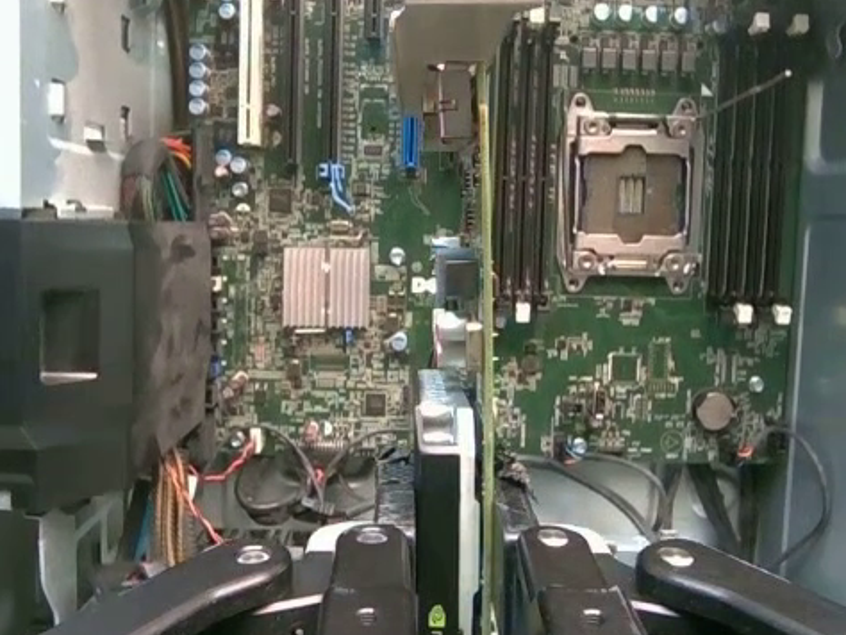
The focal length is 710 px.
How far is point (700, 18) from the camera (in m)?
0.362
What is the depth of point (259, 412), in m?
0.372
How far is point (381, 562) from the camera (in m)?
0.099
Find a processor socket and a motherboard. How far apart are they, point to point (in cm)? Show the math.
Processor socket: pixel (629, 197), depth ≈ 36.6 cm
Motherboard: pixel (641, 95), depth ≈ 36.4 cm
Gap in the image plane ≈ 5.3 cm
Depth gap = 36.6 − 36.4 = 0.2 cm
Straight-line distance = √(gap in the image plane² + depth gap²) = √(5.3² + 0.2²) = 5.3 cm
